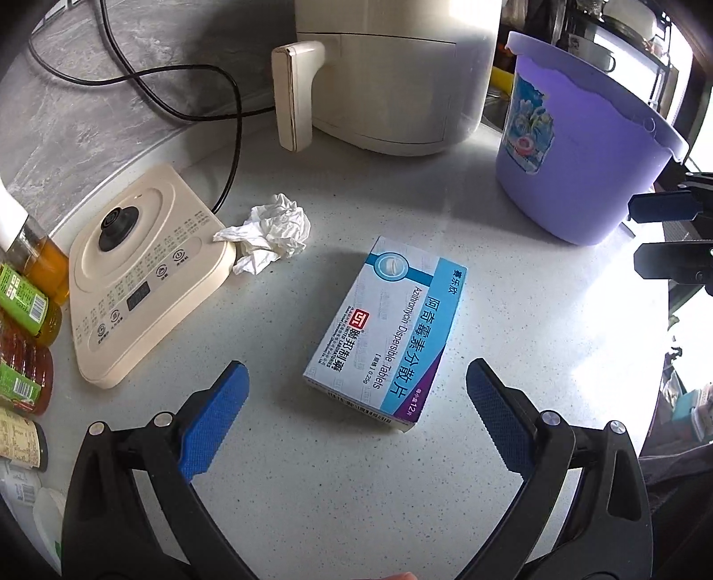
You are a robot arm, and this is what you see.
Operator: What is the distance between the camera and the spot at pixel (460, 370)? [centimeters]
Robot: Depth: 15.3 centimeters.
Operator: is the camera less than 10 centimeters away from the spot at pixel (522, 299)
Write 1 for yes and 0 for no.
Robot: 0
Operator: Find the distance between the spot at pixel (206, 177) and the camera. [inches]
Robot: Its depth is about 10.3 inches.
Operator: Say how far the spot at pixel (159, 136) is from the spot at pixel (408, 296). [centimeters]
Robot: Somewhere around 33.8 centimeters.
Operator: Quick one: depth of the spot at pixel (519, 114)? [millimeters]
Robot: That's 166 millimeters.
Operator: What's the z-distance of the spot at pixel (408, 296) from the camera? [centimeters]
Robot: The depth is 15.5 centimeters.
